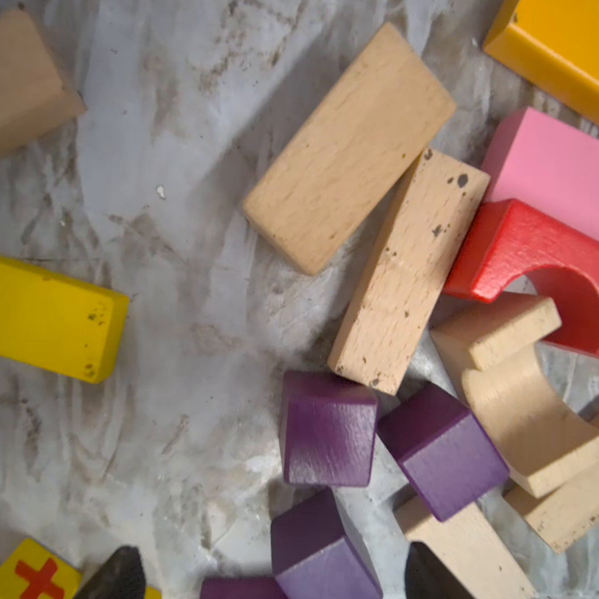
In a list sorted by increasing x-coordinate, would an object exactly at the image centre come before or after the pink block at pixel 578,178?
Before.
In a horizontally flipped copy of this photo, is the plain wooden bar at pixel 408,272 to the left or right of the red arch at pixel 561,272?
Right.
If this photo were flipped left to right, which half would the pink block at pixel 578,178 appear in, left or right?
Left.
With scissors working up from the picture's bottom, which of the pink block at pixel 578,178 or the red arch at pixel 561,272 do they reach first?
The red arch.
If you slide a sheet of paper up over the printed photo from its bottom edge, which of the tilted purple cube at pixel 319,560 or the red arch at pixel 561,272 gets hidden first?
The tilted purple cube.
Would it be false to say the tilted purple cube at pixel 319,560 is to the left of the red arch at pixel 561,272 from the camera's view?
No.
